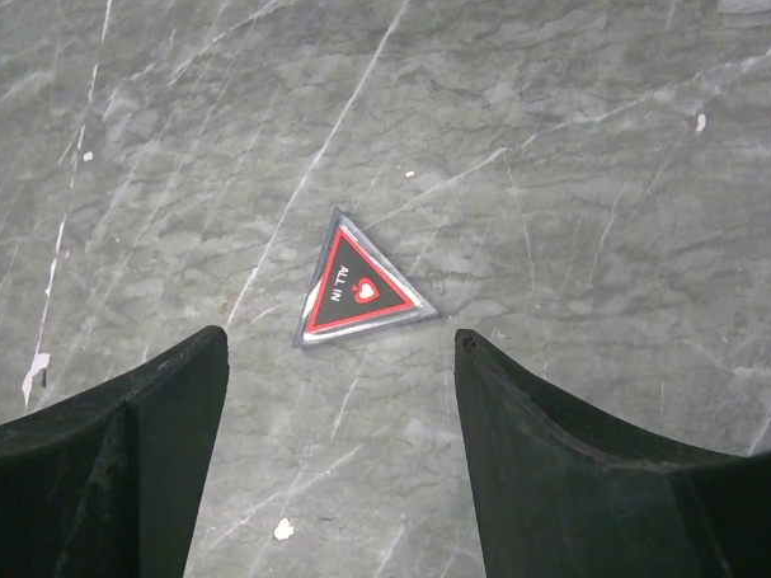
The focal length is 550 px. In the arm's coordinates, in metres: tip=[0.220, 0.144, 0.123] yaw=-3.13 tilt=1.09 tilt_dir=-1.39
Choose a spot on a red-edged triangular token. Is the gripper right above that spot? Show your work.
Red-edged triangular token: at (362, 299)
Going straight down, the gripper lands at: (426, 356)
Error right in the image: about -0.030 m
Error up in the image: about 0.027 m
Image right, in the arm's axes = (cos(yaw), sin(yaw)) = (cos(-3.13), sin(-3.13)) = (-1.000, -0.012)
Image up, in the arm's axes = (-sin(yaw), cos(yaw)) = (0.012, -1.000)
Move = error right * image right + error up * image up = -0.030 * (-1.000, -0.012) + 0.027 * (0.012, -1.000) = (0.030, -0.027) m
Target = tip + move = (0.220, 0.144) + (0.030, -0.027) = (0.250, 0.117) m
Length of the move = sqrt(0.030^2 + (-0.027)^2) = 0.040 m
Lined up (within 0.02 m)? 0.040 >= 0.02, so no
